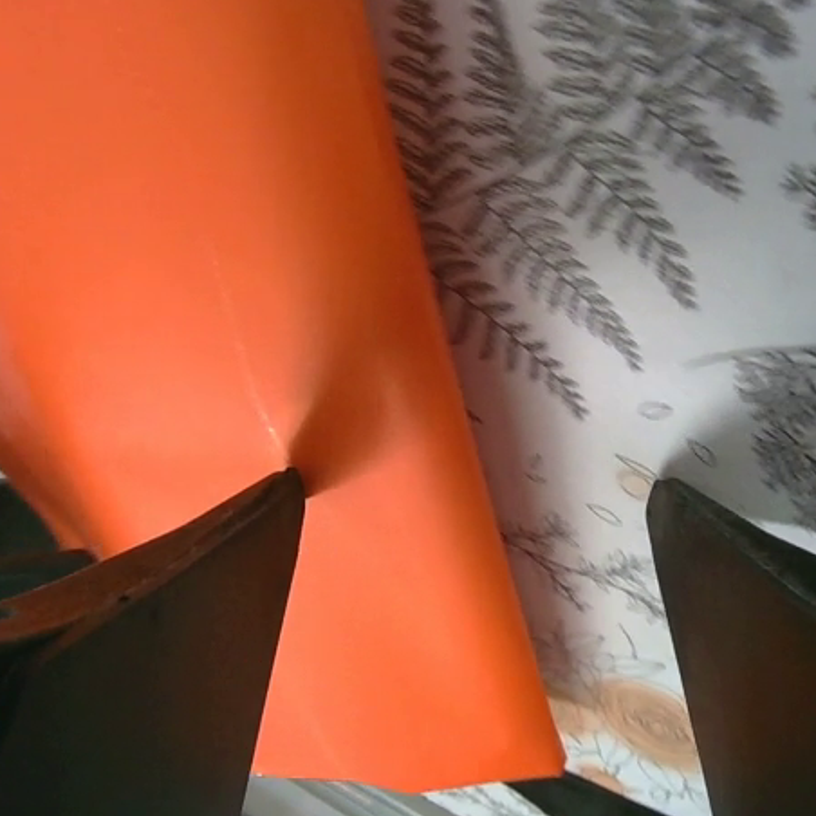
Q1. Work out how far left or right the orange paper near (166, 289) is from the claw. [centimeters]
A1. 6.6 centimeters to the left, roughly.

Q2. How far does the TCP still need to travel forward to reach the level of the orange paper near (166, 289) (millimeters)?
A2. It's 33 millimeters.

